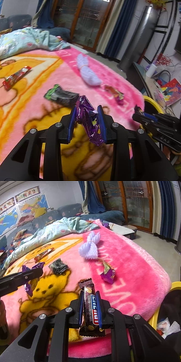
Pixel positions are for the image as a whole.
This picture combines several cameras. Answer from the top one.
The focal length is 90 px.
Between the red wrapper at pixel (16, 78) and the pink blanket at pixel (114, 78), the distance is 14 inches.
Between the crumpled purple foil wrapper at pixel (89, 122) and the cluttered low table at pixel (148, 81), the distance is 42 inches.
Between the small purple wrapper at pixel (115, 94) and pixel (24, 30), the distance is 24 inches.
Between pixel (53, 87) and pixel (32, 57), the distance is 9 inches.
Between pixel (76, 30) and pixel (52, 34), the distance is 43 inches.
